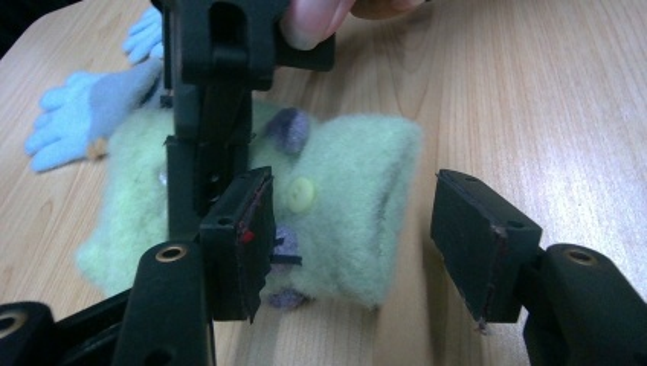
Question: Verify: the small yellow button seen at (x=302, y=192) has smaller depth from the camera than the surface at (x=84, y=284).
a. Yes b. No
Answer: a. Yes

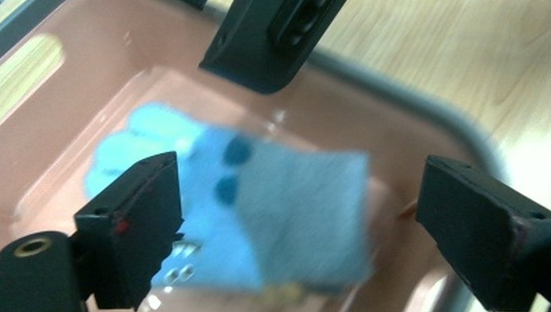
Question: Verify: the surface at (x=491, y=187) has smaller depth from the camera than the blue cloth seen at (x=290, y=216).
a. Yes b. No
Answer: a. Yes

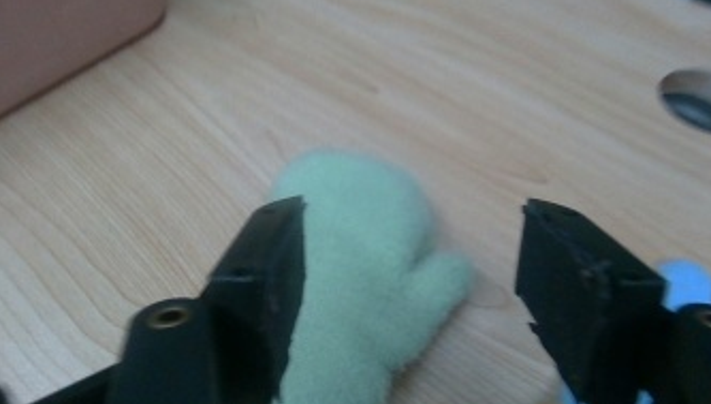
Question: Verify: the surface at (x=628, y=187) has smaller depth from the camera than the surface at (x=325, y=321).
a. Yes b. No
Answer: b. No

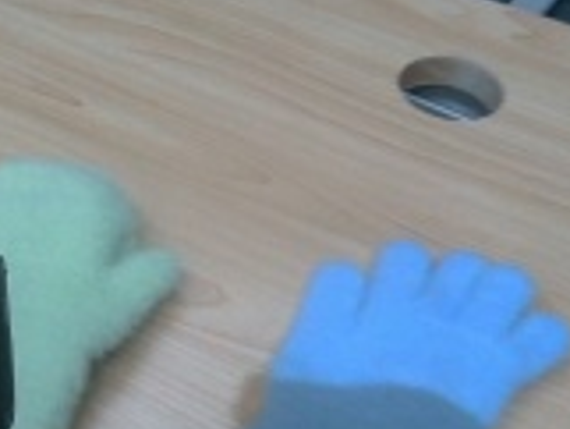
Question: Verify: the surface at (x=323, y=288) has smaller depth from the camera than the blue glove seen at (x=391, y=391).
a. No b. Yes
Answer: a. No

